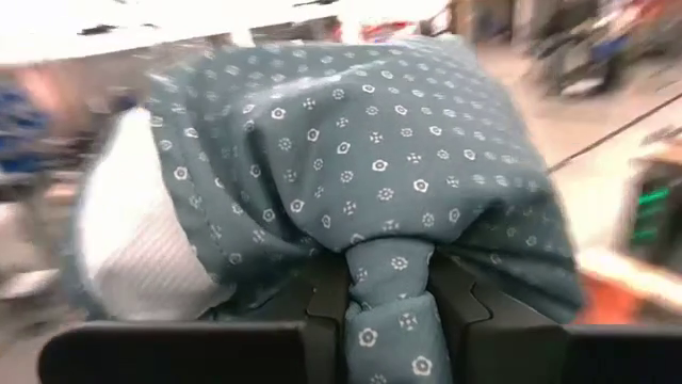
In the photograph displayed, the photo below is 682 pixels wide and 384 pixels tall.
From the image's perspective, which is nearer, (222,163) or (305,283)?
(305,283)

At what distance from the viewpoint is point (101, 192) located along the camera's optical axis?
10.6 centimetres

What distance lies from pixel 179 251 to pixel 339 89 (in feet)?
0.214

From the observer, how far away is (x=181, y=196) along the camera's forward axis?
0.318ft

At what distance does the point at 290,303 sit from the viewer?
64mm

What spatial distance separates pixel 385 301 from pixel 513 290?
0.049m

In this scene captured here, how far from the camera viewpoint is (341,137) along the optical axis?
0.292 feet

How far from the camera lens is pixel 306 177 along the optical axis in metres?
0.089

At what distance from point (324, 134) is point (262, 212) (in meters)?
0.027

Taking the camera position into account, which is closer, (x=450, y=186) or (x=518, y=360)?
(x=518, y=360)

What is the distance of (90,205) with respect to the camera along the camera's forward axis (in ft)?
0.349

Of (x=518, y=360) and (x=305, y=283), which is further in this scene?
(x=305, y=283)

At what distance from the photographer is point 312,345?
0.121 ft

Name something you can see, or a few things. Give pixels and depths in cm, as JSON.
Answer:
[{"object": "teal-green cloth", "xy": [389, 282], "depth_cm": 7.5}]

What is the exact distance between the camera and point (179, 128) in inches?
3.95

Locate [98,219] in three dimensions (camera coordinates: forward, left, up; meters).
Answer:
(0.104, 0.075, -0.007)

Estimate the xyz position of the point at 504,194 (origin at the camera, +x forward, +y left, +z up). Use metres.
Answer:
(0.090, -0.042, 0.000)

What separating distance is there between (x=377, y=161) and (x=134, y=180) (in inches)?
2.94
